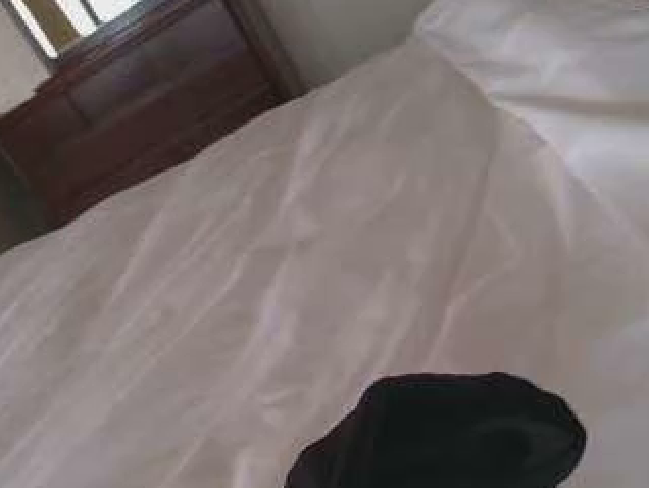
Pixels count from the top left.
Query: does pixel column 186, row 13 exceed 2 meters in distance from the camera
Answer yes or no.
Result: Yes
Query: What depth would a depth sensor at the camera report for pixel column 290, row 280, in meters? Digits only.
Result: 0.79
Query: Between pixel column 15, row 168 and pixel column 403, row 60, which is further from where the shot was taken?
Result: pixel column 15, row 168
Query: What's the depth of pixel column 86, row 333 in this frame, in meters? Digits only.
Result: 0.99
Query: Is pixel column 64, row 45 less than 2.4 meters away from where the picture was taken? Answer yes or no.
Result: No
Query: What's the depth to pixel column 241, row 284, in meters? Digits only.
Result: 0.84
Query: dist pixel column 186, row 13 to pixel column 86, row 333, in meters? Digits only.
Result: 2.27
